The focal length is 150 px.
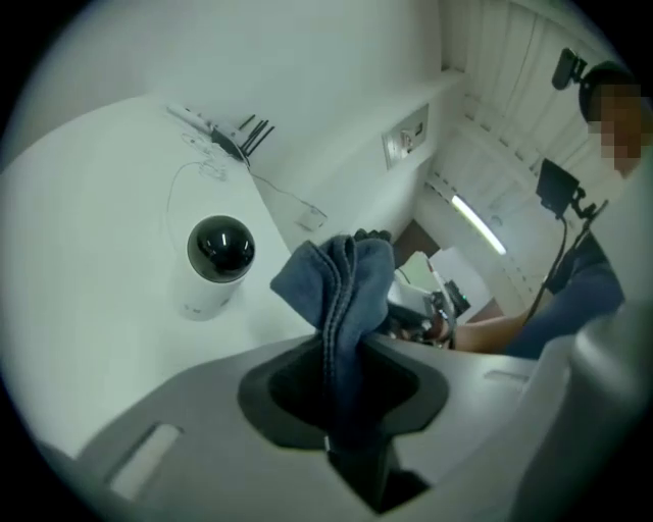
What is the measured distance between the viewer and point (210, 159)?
36.8cm

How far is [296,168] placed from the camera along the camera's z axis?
1.015 metres

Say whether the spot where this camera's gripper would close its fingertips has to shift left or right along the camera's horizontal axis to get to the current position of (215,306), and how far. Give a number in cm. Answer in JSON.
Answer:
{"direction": "left", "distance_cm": 13.1}

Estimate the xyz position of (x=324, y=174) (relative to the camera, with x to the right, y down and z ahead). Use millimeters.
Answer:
(-47, -601, 1017)

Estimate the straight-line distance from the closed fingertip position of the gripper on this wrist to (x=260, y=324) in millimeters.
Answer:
146

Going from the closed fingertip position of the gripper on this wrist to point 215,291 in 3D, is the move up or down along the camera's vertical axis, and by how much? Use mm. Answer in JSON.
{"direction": "up", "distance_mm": 24}

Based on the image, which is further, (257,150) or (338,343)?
(257,150)

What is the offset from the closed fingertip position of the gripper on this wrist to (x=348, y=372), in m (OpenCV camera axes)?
(0.004, 0.028, -0.015)

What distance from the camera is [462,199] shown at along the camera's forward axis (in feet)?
5.746

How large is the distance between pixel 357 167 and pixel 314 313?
1.283 metres

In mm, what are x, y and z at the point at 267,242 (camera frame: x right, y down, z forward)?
(-158, -42, 364)

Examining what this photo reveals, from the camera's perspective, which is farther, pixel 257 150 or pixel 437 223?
pixel 437 223

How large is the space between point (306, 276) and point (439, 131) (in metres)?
2.079

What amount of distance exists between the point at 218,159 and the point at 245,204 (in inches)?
9.79

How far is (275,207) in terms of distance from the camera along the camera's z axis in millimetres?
1055

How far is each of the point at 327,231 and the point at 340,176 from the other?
67.7 cm

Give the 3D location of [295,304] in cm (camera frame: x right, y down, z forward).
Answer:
(-2.6, 3.3, 10.8)

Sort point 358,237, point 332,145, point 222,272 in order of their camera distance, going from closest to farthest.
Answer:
point 222,272 < point 332,145 < point 358,237

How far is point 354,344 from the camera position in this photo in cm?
9.8

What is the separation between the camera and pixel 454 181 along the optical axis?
6.594ft

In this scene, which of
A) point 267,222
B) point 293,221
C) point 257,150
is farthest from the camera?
point 293,221

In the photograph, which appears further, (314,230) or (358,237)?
(358,237)

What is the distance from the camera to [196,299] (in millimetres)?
116

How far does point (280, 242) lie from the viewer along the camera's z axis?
1.353ft

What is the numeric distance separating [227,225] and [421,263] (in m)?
1.214

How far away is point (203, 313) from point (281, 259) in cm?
23.6

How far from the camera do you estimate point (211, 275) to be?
4.32 inches
